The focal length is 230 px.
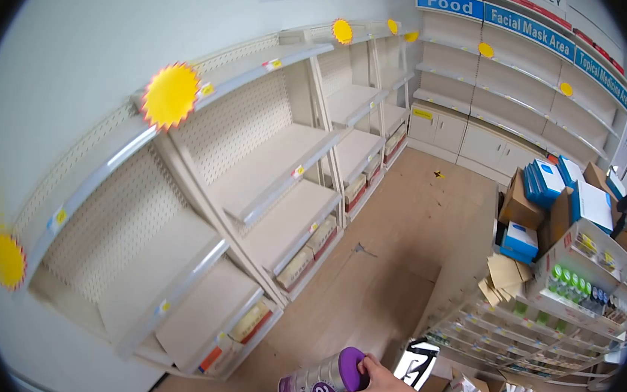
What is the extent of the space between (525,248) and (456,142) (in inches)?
82.47

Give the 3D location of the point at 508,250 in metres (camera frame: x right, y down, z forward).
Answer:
(0.619, 0.168, 0.518)

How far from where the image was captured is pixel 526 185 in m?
0.59

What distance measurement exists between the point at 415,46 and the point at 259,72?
6.699 feet

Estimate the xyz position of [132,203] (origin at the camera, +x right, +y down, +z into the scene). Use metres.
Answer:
(-0.631, 0.024, 0.618)

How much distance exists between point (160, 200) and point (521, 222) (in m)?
1.35

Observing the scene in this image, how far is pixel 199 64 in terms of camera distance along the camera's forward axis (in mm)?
644

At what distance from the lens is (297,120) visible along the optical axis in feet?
3.89

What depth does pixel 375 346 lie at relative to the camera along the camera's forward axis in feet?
3.79

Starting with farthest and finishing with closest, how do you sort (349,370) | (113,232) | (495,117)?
(495,117)
(113,232)
(349,370)

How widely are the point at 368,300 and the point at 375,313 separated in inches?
3.96

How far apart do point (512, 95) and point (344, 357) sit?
97.37 inches

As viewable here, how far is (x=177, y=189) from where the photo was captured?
0.77 m

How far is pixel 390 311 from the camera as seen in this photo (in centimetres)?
130.3

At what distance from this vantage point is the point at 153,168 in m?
0.66

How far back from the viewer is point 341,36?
2.604 ft

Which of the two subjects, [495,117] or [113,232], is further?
[495,117]

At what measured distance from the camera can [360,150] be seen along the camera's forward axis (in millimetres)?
1742

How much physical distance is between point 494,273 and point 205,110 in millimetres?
1126

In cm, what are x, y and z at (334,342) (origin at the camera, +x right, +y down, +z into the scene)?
(12.9, 90.3, 120.7)

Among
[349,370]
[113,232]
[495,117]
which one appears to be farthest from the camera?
[495,117]

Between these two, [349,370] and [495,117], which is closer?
[349,370]
